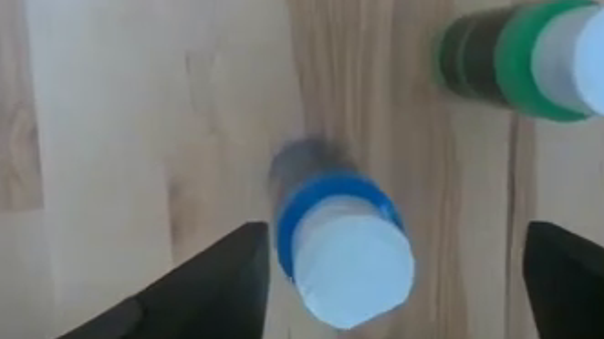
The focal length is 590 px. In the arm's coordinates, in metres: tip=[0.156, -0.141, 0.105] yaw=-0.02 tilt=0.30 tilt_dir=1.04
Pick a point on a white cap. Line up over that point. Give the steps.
White cap: at (336, 234)
Going straight down, the gripper lands at: (384, 220)
Gap right in the picture ≈ -0.010 m
Gap up in the picture ≈ -0.003 m
Picture right, in the arm's axes = (cos(yaw), sin(yaw)) = (cos(-0.02), sin(-0.02)) = (1.000, -0.020)
Picture up, in the arm's axes = (-sin(yaw), cos(yaw)) = (0.020, 1.000)
Move = gap right × picture right + gap up × picture up = -0.010 × (1.000, -0.020) + (-0.003) × (0.020, 1.000) = (-0.010, -0.003) m
New position = tip + move = (0.156, -0.141) + (-0.010, -0.003) = (0.146, -0.144) m
Distance to move = √((-0.010)² + (-0.003)²) = 0.010 m
Lined up already (within 0.02 m)? 0.010 < 0.02, so yes
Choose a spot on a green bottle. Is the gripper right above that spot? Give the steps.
Green bottle: at (553, 61)
Going straight down, the gripper lands at: (384, 220)
Gap right in the picture ≈ 0.044 m
Gap up in the picture ≈ 0.036 m
Picture right, in the arm's axes = (cos(yaw), sin(yaw)) = (cos(-0.02), sin(-0.02)) = (1.000, -0.020)
Picture up, in the arm's axes = (-sin(yaw), cos(yaw)) = (0.020, 1.000)
Move = gap right × picture right + gap up × picture up = 0.044 × (1.000, -0.020) + 0.036 × (0.020, 1.000) = (0.045, 0.035) m
New position = tip + move = (0.156, -0.141) + (0.045, 0.035) = (0.201, -0.106) m
Distance to move = √(0.045² + 0.035²) = 0.057 m
Lined up (within 0.02 m)? 0.057 ≥ 0.02, so no
